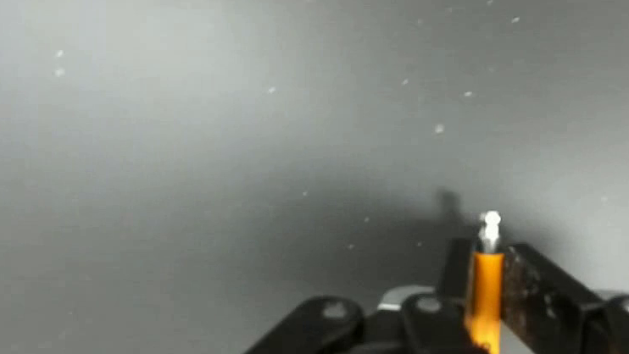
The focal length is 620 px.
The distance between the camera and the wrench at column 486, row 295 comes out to one hundred thirty-two millimetres.
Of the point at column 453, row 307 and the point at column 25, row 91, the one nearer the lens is the point at column 453, row 307.
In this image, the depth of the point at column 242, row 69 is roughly one hundred seventy-nine millimetres.
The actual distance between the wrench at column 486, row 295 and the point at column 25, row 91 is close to one hundred thirty-six millimetres.
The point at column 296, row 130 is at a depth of one hundred seventy-nine millimetres.
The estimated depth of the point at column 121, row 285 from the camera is one hundred eighty-five millimetres.
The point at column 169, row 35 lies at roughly one hundred seventy-nine millimetres from the camera.
